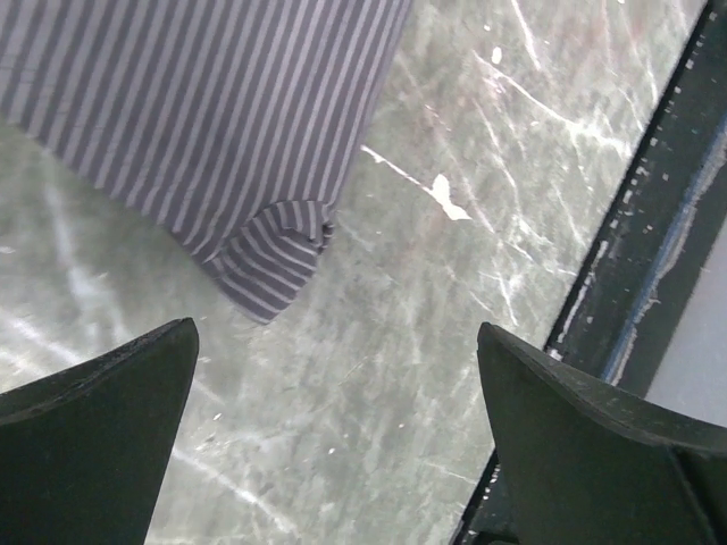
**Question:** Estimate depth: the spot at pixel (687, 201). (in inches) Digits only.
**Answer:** 14.5

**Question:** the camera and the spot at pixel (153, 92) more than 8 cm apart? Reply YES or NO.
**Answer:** YES

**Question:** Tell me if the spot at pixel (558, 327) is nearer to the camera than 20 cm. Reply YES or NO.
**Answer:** NO

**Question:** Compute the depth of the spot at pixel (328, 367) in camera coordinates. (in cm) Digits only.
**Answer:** 25.6

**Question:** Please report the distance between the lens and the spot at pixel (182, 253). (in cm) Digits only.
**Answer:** 21.2

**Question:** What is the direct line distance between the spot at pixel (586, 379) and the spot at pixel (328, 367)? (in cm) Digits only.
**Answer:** 17.2

